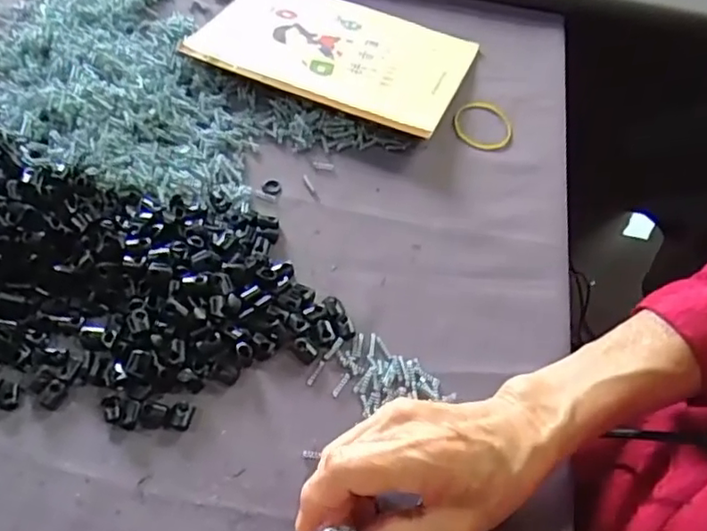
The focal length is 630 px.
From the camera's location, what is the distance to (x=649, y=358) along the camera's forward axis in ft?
1.065

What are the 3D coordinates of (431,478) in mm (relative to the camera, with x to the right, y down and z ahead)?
(33, 92, 267)

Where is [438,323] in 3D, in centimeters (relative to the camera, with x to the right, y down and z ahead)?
(5.4, 3.7, 39.9)

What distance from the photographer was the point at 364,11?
57.0cm

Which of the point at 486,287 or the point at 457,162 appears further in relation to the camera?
the point at 457,162

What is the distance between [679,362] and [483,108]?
271 millimetres

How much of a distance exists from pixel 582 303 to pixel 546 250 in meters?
0.665

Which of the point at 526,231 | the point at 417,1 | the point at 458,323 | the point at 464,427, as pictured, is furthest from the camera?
the point at 417,1

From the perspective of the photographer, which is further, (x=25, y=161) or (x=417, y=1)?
(x=417, y=1)

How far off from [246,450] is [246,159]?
0.723 feet

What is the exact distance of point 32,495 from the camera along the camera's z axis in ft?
1.048

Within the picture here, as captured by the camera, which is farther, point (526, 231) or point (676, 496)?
point (526, 231)

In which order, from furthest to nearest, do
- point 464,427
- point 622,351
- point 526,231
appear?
point 526,231 → point 622,351 → point 464,427

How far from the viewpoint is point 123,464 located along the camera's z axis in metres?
0.333

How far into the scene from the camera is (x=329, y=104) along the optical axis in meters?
0.485

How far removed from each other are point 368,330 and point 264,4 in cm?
33.6

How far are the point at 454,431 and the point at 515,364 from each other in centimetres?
11.4

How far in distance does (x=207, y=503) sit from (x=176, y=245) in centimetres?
16.0

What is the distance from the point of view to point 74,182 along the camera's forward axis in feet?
1.337

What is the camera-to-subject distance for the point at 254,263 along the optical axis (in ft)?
1.313

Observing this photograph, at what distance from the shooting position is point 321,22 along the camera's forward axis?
545 millimetres

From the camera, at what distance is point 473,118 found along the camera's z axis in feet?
1.676

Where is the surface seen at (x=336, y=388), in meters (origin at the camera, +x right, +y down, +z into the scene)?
(-0.010, 0.073, 0.367)
